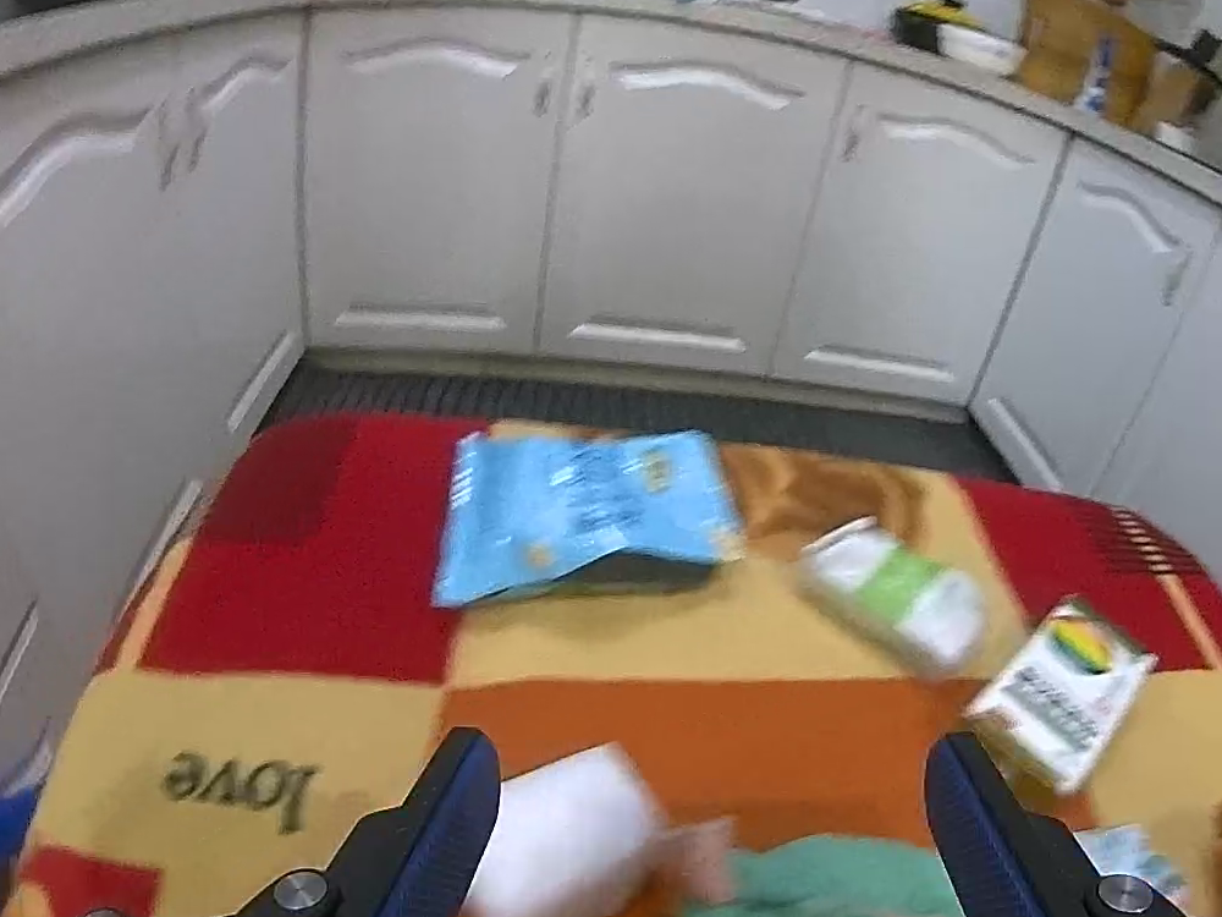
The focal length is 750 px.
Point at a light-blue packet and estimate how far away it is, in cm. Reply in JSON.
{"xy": [582, 515], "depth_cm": 27.9}
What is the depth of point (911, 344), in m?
1.451
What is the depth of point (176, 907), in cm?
16.8
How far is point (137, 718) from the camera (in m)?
0.210
